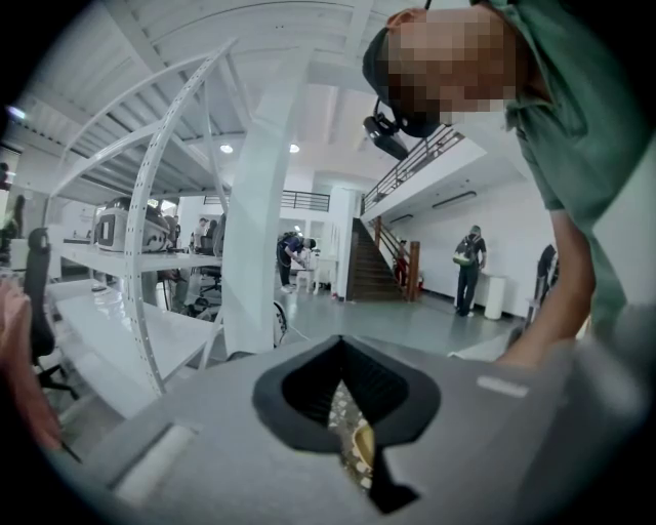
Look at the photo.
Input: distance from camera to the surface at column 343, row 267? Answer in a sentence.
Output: The camera is separated from the surface at column 343, row 267 by 2.743 metres.
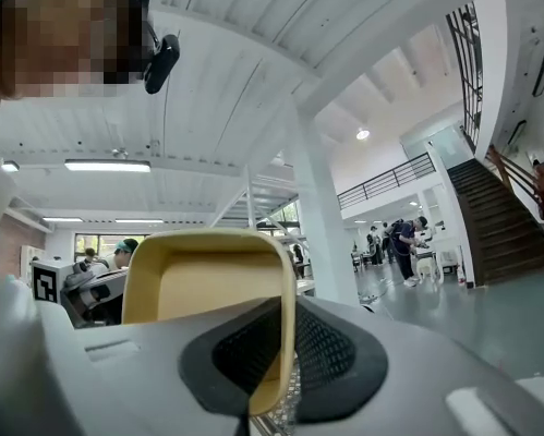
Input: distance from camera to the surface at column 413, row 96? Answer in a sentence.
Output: The camera is separated from the surface at column 413, row 96 by 3.517 metres.
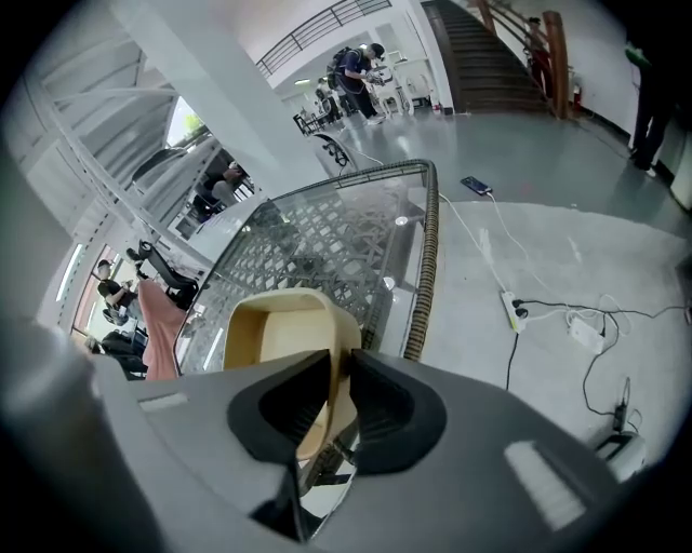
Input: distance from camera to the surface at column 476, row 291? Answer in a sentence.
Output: The camera is separated from the surface at column 476, row 291 by 0.498 metres.
